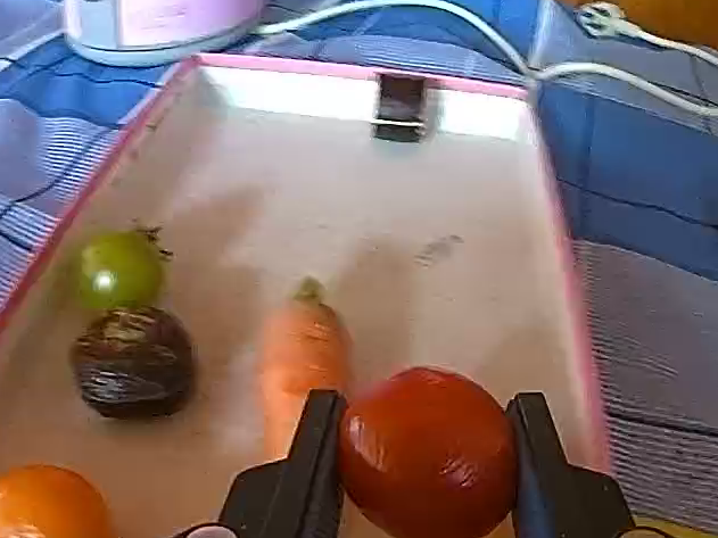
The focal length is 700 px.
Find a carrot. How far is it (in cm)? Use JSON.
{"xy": [304, 350], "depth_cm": 20.1}
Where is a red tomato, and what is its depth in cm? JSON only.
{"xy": [424, 443], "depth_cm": 10.0}
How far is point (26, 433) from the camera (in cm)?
18.6
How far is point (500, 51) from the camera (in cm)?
50.2
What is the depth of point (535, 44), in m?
0.51
